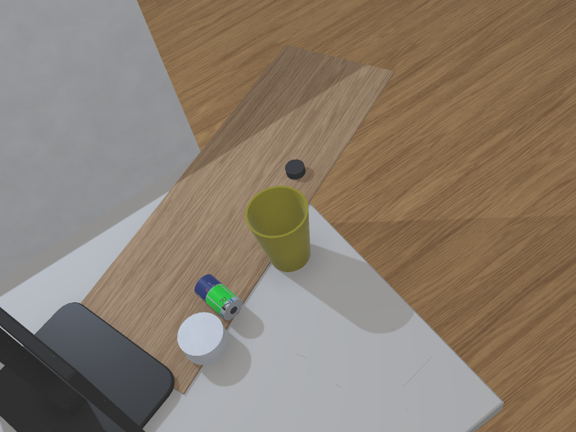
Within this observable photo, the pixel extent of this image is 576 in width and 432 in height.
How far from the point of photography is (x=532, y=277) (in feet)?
5.16

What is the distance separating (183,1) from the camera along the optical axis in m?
2.52

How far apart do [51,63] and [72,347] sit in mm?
584

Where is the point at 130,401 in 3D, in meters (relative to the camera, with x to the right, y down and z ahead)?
(-0.195, 0.230, 0.793)

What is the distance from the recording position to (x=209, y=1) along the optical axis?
8.160ft

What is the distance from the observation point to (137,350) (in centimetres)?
83.4

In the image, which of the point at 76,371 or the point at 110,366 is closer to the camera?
the point at 76,371

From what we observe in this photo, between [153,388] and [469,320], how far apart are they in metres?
0.95

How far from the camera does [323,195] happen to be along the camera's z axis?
1.83m

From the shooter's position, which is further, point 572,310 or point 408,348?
point 572,310

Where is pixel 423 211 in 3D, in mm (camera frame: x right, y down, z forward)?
(370, -13, 1742)

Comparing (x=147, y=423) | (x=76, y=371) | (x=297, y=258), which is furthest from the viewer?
(x=297, y=258)

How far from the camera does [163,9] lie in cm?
251.2

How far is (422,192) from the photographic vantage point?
1.78 metres

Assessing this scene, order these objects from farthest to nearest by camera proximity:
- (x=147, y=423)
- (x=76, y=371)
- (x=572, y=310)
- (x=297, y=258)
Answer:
(x=572, y=310) → (x=297, y=258) → (x=147, y=423) → (x=76, y=371)

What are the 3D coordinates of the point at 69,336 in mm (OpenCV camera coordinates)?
(-295, 163, 864)

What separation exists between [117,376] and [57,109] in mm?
644

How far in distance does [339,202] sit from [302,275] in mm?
952

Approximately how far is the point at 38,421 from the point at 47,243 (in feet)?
2.35

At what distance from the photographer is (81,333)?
2.834 ft

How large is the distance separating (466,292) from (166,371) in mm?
973

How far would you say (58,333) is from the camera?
34.26 inches
